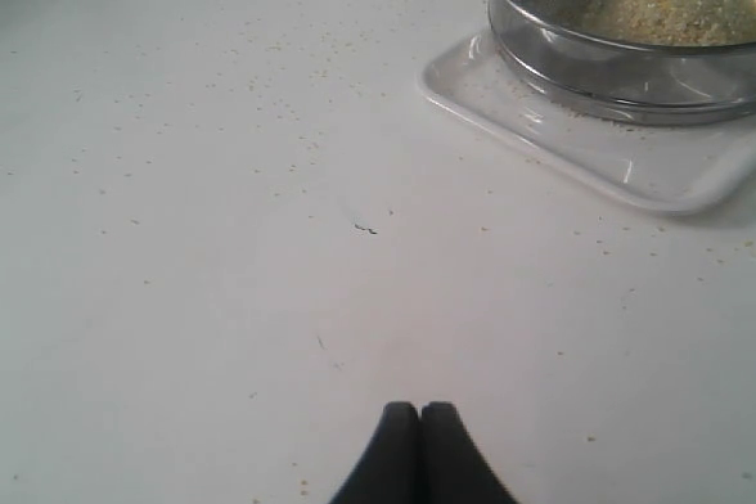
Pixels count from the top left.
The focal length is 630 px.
Q1. Vertical misalignment, gripper frame, to the tray at (619, 161): how much and which way in cm? Tell me briefly.
A1. 1.5 centimeters up in the tool frame.

Q2. Please give the three-axis offset from the jaws to the sieve at (642, 79). Report lengths in cm. Answer in a sentence.
A2. It needs 11.4 centimeters to the right, 5.4 centimeters up and 23.0 centimeters forward.

Q3. Ignoring left-right and up-down, how far ahead of the fingers along the gripper's pointing direction is the tray at (619, 161) in cm? Tell me briefly.
A3. 22.3 centimeters ahead.

Q4. Find the left/right offset of the tray at (619, 161) relative to the tips of the gripper. Report lengths in cm. Tell me briefly.
A4. For the tray at (619, 161): 10.5 centimeters to the right.

